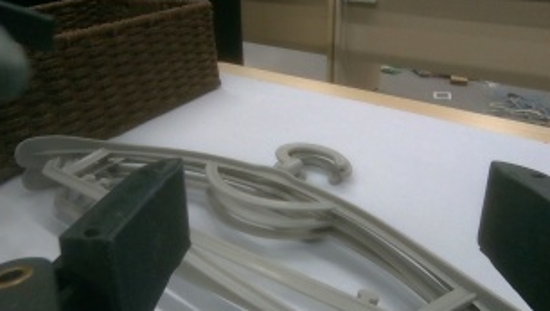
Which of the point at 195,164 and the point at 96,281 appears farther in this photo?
the point at 195,164

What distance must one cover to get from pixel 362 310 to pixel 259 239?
0.394ft

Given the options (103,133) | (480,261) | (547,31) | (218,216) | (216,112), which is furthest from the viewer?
(547,31)

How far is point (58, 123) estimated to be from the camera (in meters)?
0.414

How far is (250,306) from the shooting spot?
8.72 inches

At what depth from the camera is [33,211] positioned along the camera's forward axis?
1.138 feet

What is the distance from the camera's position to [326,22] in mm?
1878

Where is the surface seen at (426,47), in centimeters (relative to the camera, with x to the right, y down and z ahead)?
(69.4, -49.3, 173.7)

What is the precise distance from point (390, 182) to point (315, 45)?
172.9 cm

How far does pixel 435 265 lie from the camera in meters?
0.229

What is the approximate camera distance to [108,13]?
66.5cm

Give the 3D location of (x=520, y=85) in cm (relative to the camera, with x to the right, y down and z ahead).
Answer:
(104.7, -29.9, 159.7)

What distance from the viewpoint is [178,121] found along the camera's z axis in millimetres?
493

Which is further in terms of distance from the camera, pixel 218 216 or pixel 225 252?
pixel 218 216

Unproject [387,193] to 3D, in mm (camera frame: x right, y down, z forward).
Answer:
(100, 33, 342)

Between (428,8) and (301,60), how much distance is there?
68.9cm

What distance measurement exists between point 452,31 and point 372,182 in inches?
61.42

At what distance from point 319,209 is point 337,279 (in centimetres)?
5.4

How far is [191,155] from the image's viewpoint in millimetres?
353

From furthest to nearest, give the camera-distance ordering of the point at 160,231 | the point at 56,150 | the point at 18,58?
the point at 56,150, the point at 18,58, the point at 160,231

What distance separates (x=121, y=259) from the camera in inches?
2.82

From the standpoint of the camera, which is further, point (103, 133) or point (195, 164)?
point (103, 133)

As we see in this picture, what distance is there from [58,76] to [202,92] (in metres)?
0.198
